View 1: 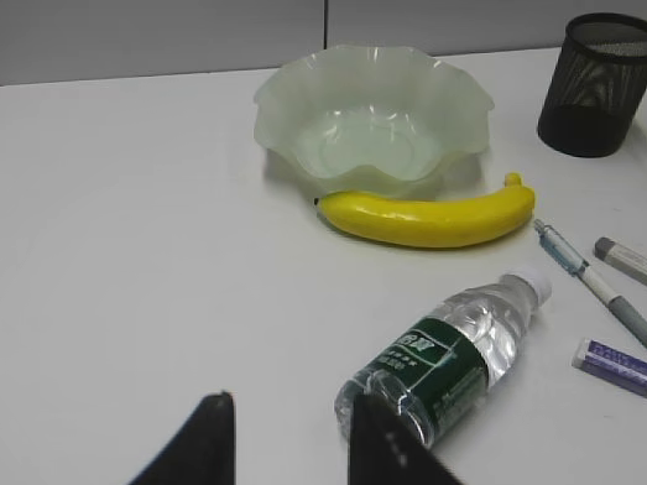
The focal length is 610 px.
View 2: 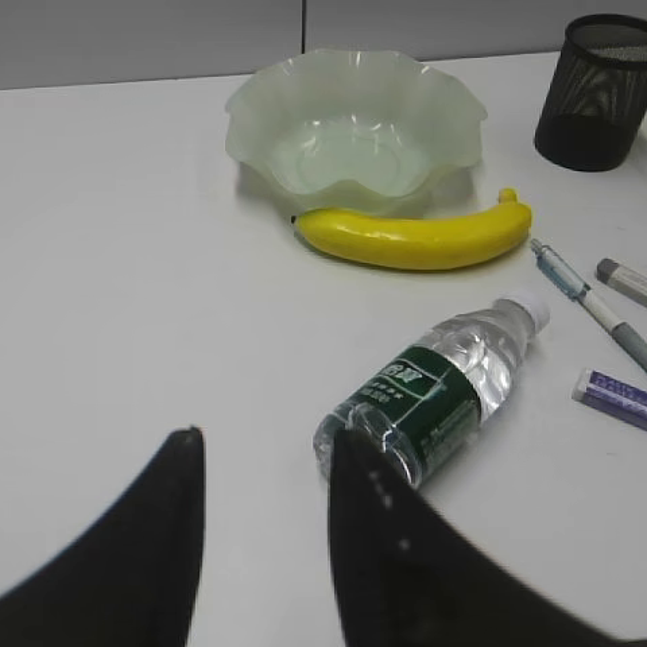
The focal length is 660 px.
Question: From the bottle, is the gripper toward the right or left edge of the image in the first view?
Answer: left

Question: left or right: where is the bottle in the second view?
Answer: right

